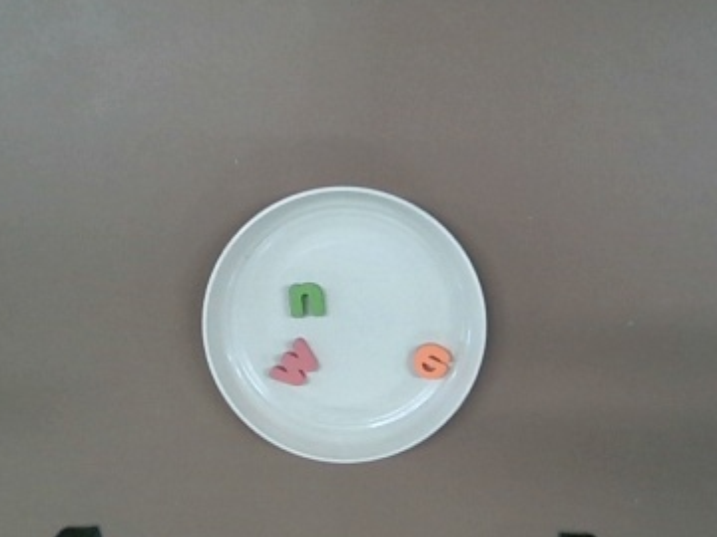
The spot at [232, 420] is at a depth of 58.2 cm.
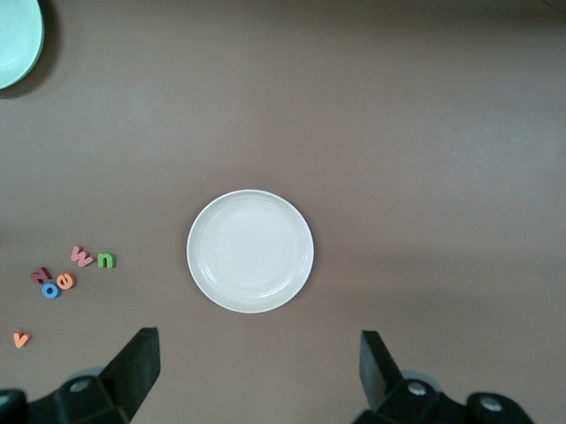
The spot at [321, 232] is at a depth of 56.1 cm.
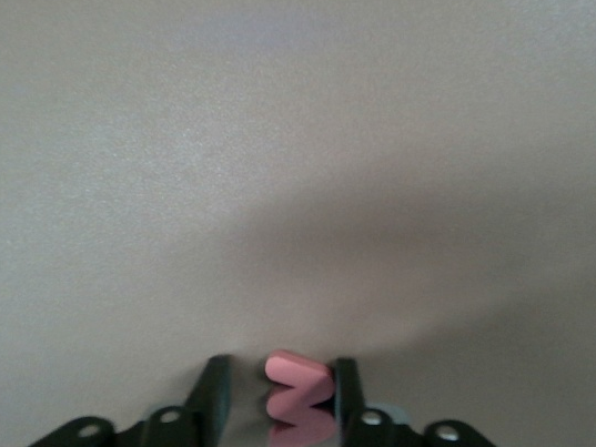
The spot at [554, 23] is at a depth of 14.6 cm.
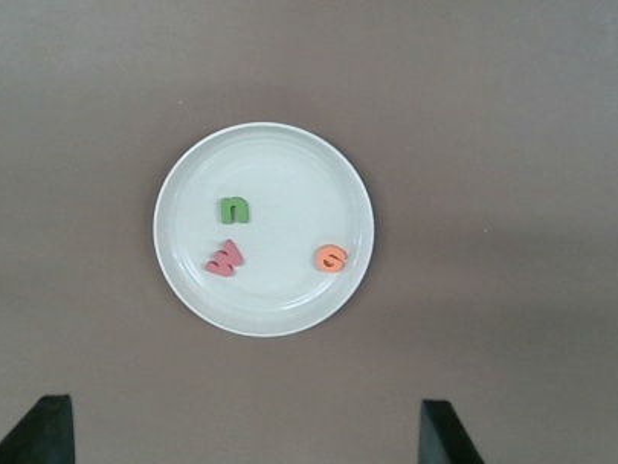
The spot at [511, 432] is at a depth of 60.9 cm.
